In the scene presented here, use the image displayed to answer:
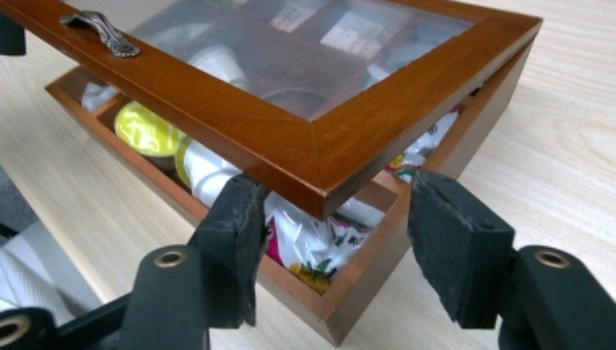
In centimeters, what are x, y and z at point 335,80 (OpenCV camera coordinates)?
(1.1, -3.7, 13.7)

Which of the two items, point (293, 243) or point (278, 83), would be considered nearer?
point (278, 83)

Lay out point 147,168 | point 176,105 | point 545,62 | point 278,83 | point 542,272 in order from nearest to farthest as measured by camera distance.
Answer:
point 542,272 → point 176,105 → point 278,83 → point 147,168 → point 545,62

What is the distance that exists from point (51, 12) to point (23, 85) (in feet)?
0.745

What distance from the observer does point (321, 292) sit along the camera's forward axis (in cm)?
15.3

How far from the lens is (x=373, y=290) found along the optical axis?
16.6cm

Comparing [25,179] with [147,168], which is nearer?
[147,168]

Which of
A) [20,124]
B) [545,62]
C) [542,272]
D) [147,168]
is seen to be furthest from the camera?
[20,124]

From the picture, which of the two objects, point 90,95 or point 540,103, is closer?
point 540,103

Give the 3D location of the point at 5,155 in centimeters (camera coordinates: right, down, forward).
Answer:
(-25.1, -1.6, 29.0)

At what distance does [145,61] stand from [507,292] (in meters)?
0.139

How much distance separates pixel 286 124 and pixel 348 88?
0.043m

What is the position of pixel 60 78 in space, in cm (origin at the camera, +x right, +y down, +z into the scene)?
(-18.0, -7.0, 25.4)

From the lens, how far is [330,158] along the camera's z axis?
0.085 metres

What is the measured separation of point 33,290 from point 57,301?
2.4 cm

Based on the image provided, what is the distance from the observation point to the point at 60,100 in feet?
0.773

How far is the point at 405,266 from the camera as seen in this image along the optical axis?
185 mm

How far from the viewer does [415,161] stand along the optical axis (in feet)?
0.560

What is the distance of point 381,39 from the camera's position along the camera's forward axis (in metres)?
0.181

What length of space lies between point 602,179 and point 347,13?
17.4 centimetres

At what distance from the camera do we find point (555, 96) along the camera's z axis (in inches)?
9.35

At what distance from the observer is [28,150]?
289 mm

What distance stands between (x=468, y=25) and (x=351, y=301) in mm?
161
